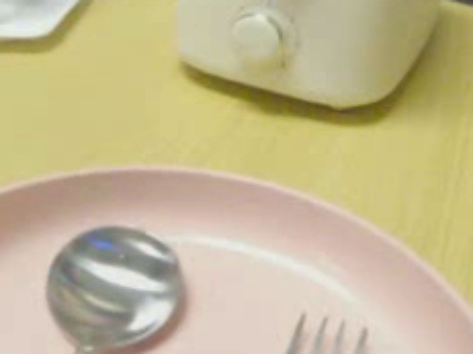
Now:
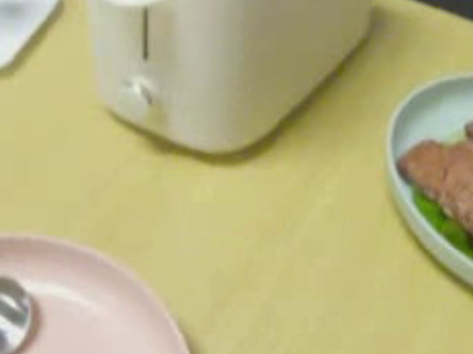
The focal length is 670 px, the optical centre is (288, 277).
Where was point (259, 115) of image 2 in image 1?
[390, 66]
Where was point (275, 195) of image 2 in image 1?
[421, 153]
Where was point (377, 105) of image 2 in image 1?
out of view
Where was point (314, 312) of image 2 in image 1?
out of view
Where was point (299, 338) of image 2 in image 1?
out of view
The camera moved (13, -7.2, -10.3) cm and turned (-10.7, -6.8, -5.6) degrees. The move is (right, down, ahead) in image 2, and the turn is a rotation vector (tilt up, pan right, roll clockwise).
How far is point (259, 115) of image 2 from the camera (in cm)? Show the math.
Match in image 1: (390, 66)
Lens distortion: too large to triangulate
Depth by eye ≈ 40.8 cm
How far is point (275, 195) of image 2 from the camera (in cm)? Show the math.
Match in image 1: (421, 153)
Lens distortion: too large to triangulate
Depth by eye ≈ 42.4 cm
